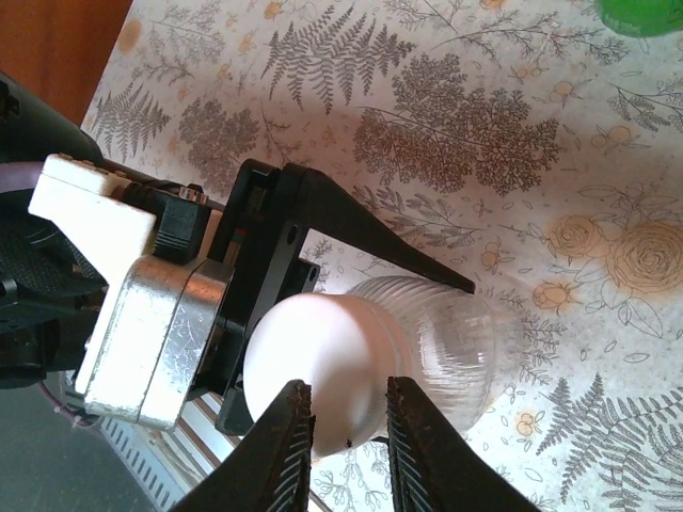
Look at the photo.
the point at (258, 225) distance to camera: 16 cm
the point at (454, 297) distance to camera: 17 cm
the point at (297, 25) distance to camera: 39 cm
